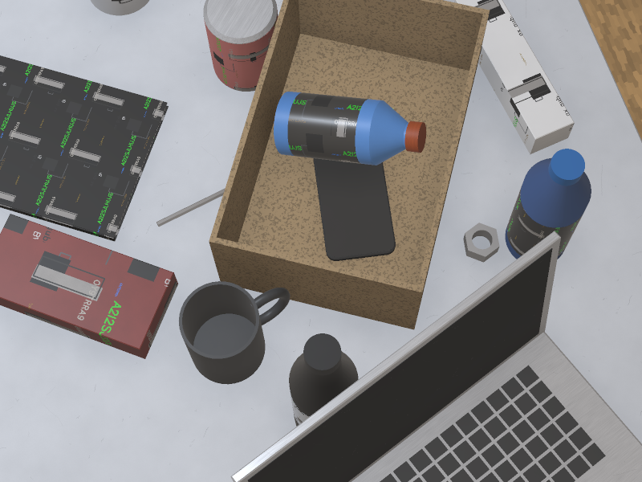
The camera sees the bottle seen at [549, 202] at a depth of 43 inches.
Relative to the camera, the point at [200, 149] sits at a depth of 50 inches.
From the lens, the nut seen at [485, 233] is about 48 inches away.
The z-distance from the camera to the point at [54, 291] is 46 inches.
The photo places the box seen at [83, 286] at a depth of 47 inches.
The camera is separated from the point at [109, 153] by 50 inches.
From the lens, the point at [530, 365] is about 46 inches away.
